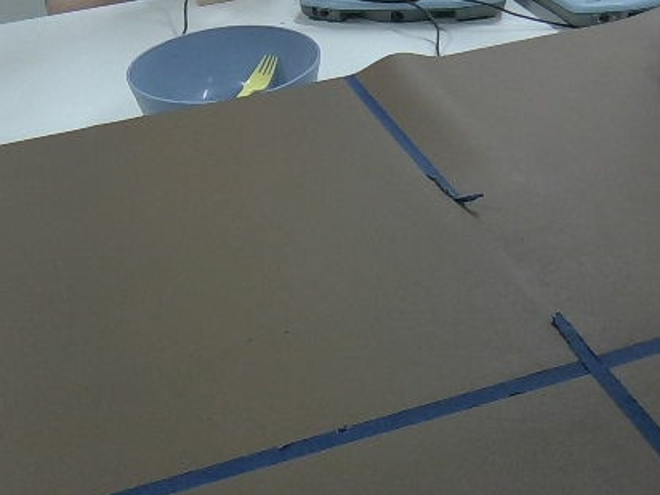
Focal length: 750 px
The z-distance from the camera to the surface at <31, 165> is 0.592 m.
The z-distance from the camera to the surface at <353, 465> is 0.341 m.
The z-distance from the camera to the surface at <612, 229> is 0.475 m.
The z-distance from the camera to the surface at <146, 255> is 0.484 m.
The z-distance from the camera to the surface at <95, 45> is 1.080 m.
